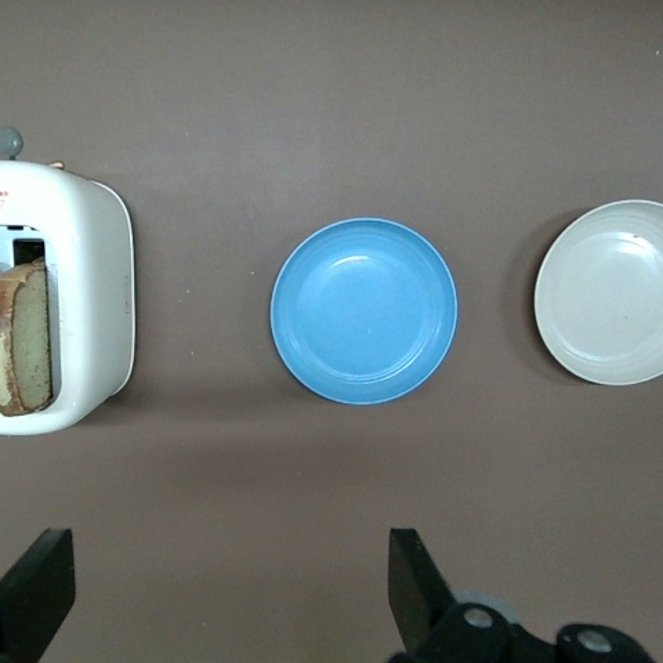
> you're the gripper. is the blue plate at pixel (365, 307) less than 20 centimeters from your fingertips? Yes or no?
no
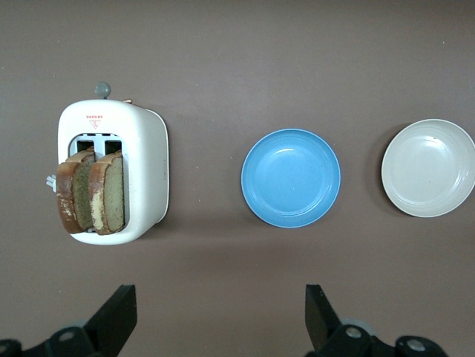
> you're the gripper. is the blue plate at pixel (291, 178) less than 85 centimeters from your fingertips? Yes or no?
yes
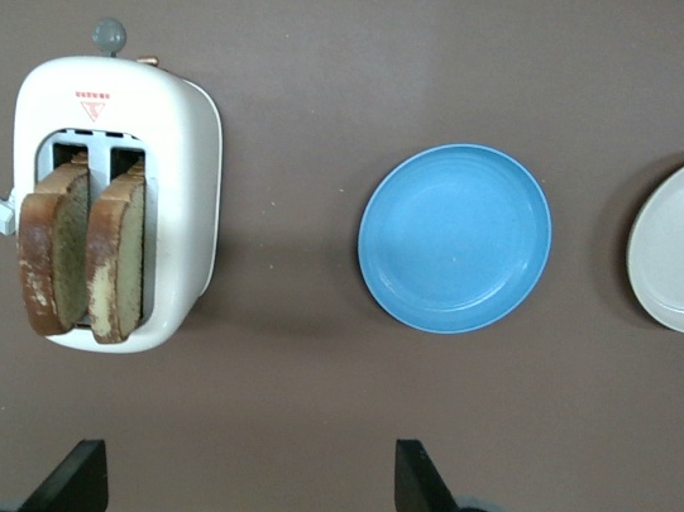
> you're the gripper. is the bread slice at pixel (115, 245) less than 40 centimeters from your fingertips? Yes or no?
yes
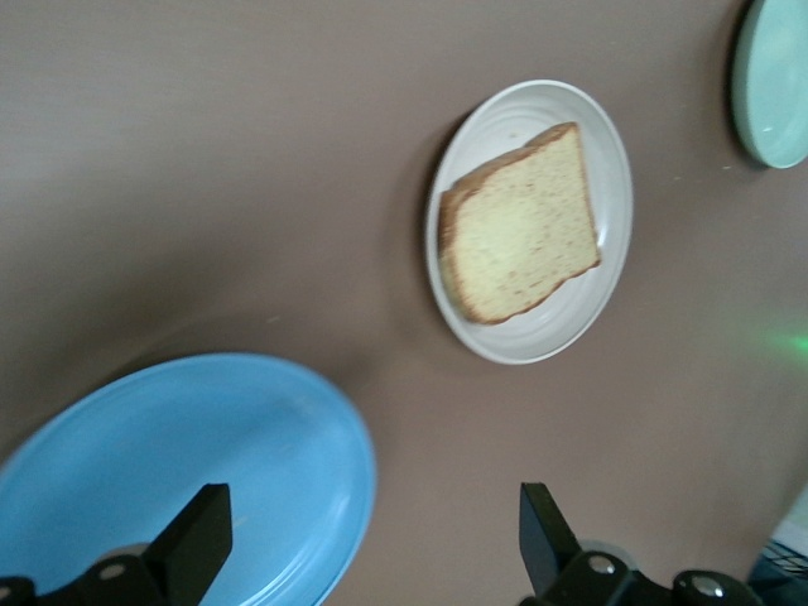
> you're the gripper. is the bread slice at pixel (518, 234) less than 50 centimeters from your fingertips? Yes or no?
yes
